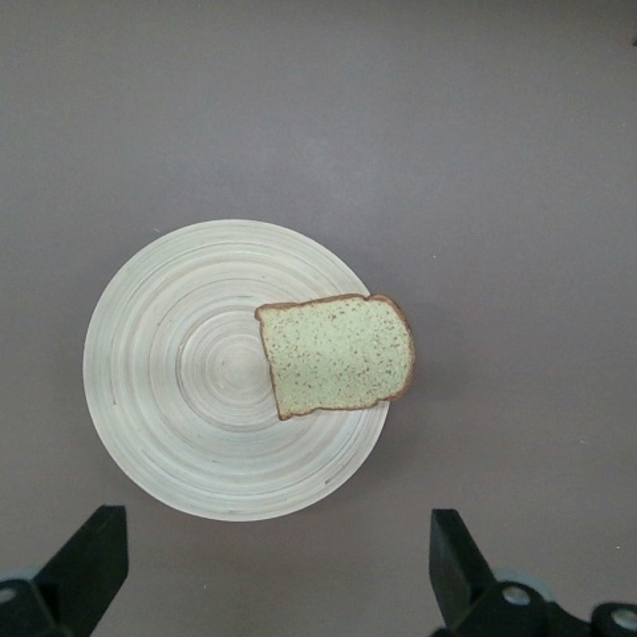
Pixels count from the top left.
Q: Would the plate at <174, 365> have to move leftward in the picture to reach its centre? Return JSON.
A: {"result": "no"}
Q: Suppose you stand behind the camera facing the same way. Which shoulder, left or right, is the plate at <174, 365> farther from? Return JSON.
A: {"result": "right"}
